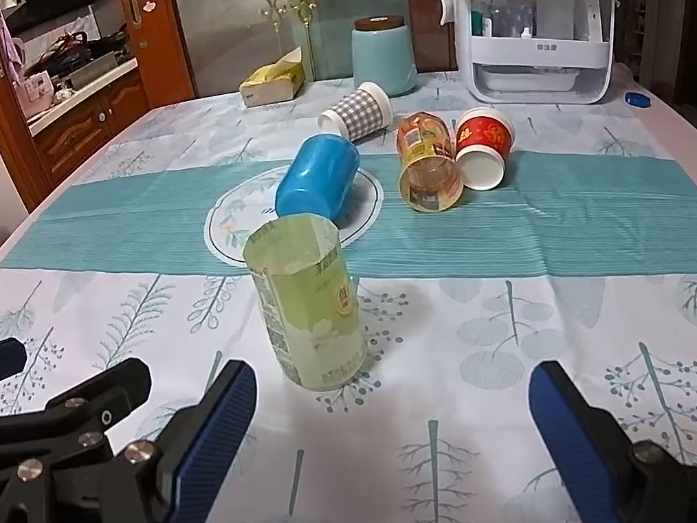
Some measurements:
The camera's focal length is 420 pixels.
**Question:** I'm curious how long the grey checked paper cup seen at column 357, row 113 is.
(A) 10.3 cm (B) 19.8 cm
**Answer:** (A) 10.3 cm

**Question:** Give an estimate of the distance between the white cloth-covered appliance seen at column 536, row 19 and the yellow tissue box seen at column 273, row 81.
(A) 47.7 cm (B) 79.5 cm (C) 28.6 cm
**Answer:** (A) 47.7 cm

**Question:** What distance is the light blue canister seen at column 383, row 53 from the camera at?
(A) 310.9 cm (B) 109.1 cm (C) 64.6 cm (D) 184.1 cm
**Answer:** (C) 64.6 cm

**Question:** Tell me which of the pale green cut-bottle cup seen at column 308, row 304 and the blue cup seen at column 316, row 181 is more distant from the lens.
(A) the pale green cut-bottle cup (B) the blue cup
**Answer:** (B) the blue cup

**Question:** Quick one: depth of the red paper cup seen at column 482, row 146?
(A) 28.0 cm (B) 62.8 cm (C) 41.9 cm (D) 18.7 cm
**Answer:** (C) 41.9 cm

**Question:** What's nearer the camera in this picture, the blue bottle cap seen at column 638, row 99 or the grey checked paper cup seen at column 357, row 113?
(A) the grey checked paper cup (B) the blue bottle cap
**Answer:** (A) the grey checked paper cup

